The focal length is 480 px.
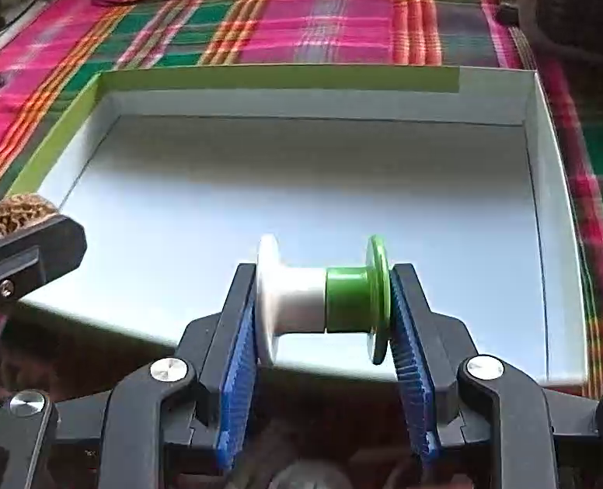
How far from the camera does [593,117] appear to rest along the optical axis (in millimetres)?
217

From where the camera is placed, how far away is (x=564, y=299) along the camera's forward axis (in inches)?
5.64

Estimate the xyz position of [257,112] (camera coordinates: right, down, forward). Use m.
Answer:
(-0.024, -0.070, 0.248)

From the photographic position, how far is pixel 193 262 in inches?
8.03

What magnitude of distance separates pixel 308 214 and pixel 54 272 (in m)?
0.111

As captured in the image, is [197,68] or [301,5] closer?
[197,68]

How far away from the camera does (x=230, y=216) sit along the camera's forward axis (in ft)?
0.710

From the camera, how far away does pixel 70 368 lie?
0.573ft

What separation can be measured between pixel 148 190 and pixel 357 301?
0.160 meters

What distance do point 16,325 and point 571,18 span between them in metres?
0.325

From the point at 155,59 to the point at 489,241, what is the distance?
0.843 ft

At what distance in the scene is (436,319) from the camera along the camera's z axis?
0.311 feet

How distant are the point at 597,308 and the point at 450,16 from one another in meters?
0.226

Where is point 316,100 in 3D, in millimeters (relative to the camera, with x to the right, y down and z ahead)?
(8, -72, 234)

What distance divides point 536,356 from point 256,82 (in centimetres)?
18.2

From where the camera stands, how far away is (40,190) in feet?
0.722

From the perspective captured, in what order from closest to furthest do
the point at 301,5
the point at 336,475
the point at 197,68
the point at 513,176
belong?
1. the point at 336,475
2. the point at 513,176
3. the point at 197,68
4. the point at 301,5

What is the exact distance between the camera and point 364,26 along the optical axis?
29.7cm

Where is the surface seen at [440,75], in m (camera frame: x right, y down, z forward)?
(0.065, -0.077, 0.205)

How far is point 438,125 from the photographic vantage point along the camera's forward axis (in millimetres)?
226

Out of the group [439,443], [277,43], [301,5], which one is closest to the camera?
[439,443]

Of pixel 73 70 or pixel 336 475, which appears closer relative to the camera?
pixel 336 475

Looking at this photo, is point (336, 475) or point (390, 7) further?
point (390, 7)
